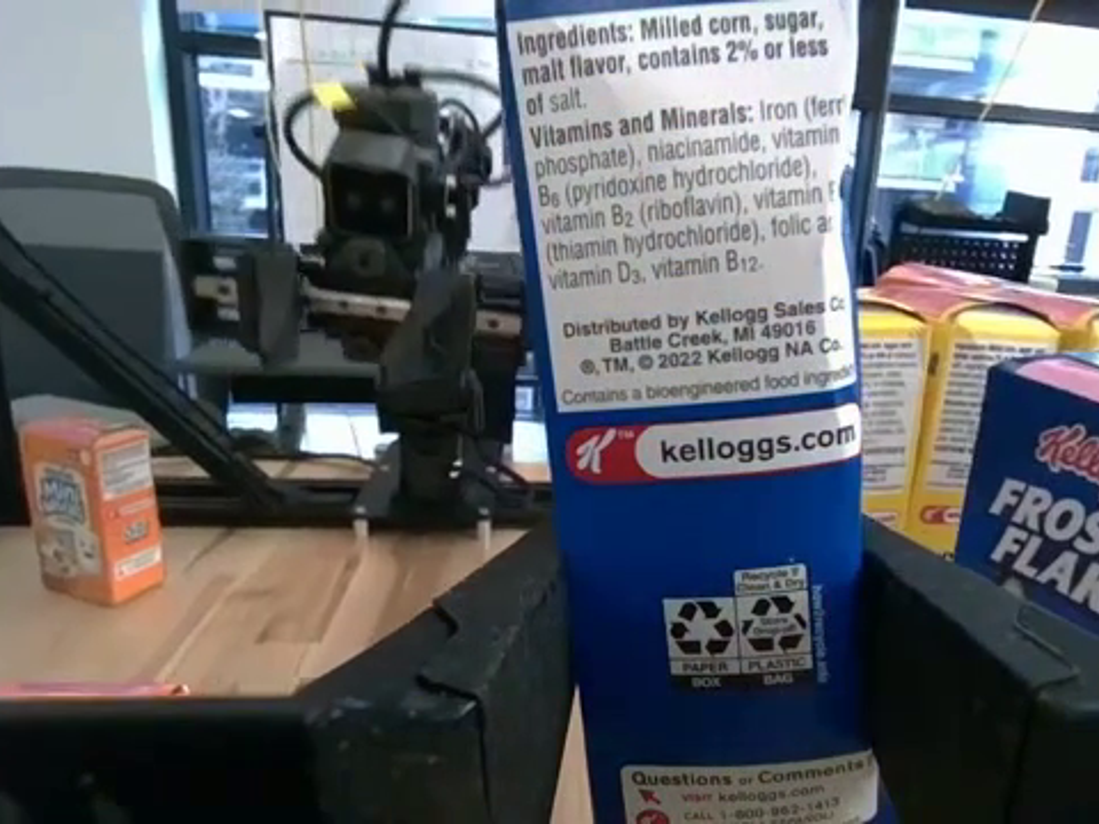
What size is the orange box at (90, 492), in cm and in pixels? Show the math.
Actual span ≈ 13.1 cm
Opposite edges: (81, 420), (105, 604)
Apparent span = √((105 - 81)² + (604 - 420)²) = 186 px
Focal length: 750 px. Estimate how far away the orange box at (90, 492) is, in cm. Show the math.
Depth = focal length · actual span / apparent span = 750 · 13.1 / 186 = 52.8 cm
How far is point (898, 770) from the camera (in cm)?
8.2
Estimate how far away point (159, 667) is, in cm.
46.3
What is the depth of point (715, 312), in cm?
8.1
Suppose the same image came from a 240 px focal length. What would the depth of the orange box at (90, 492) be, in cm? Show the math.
Depth = focal length · actual span / apparent span = 240 · 13.1 / 186 = 16.9 cm
